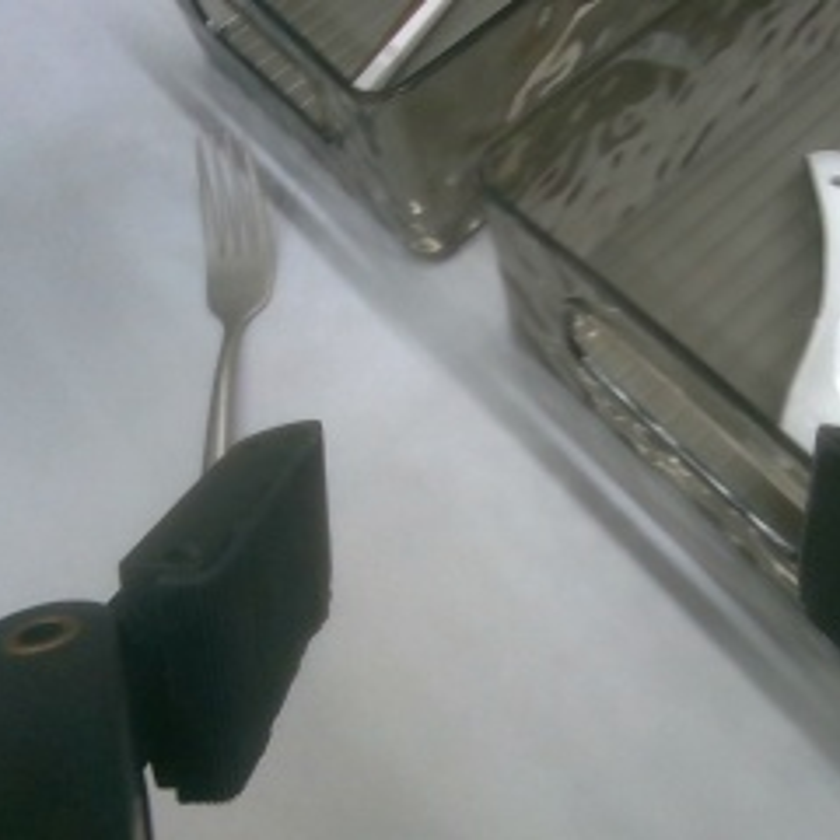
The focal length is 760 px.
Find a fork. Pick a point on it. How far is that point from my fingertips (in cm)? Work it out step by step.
Where the fingertips would meet: pixel (556, 464), depth ≈ 11.2 cm
Fork: pixel (232, 197), depth ≈ 27.7 cm
Forward = object depth - fingertip depth = 27.7 - 11.2 = 16.5 cm
Right of the fingertips ≈ -10.5 cm
Down from the fingertips ≈ -8.8 cm
Total distance = √(forward² + right² + down²) = √(16.5² + (-10.5)² + (-8.8)²) = 21.4 cm
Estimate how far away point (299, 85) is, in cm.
23.9
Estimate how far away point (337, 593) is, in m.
0.22
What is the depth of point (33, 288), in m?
0.27
